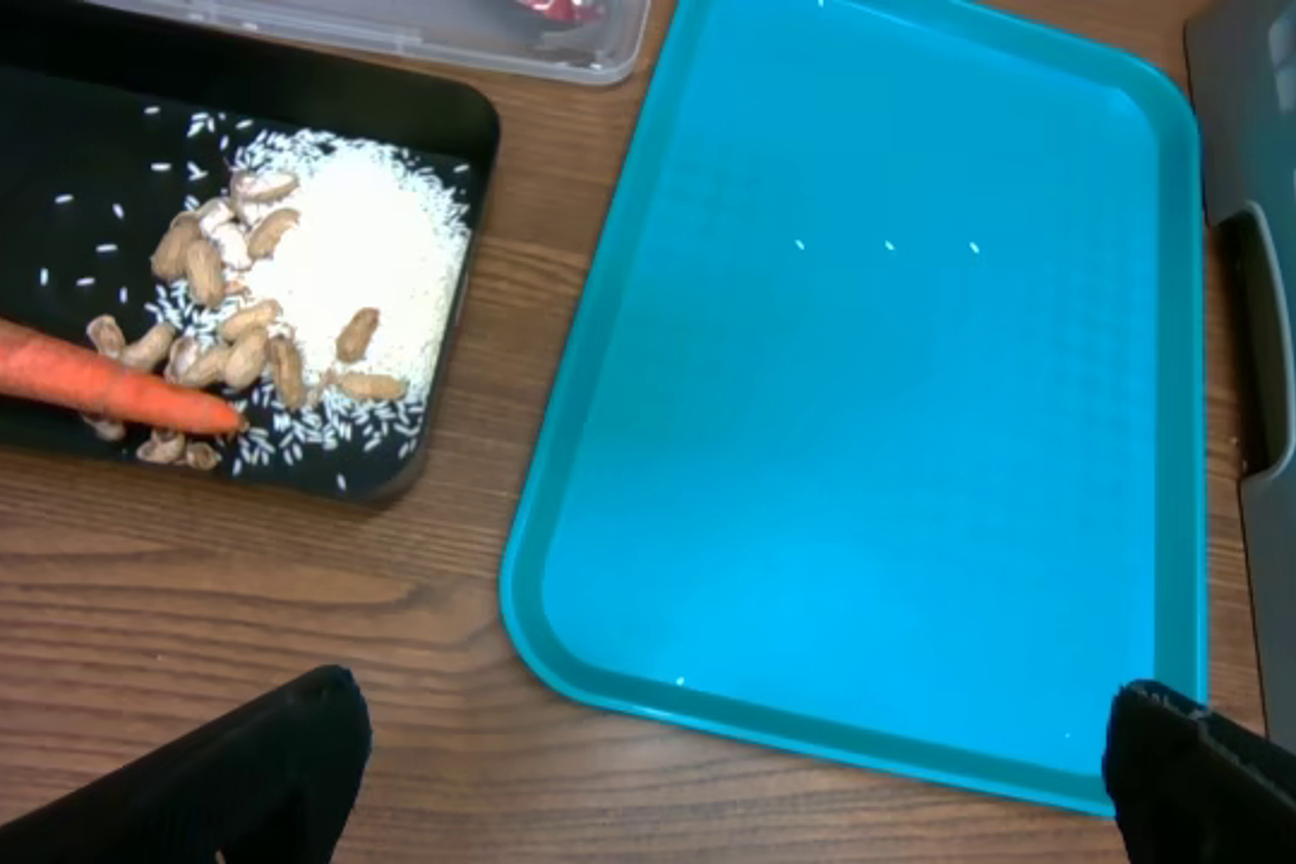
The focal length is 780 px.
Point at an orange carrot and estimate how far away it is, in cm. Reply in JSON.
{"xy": [90, 373], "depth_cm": 28.2}
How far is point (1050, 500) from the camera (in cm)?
36.5
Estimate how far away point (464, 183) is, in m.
0.360
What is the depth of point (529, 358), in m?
0.344
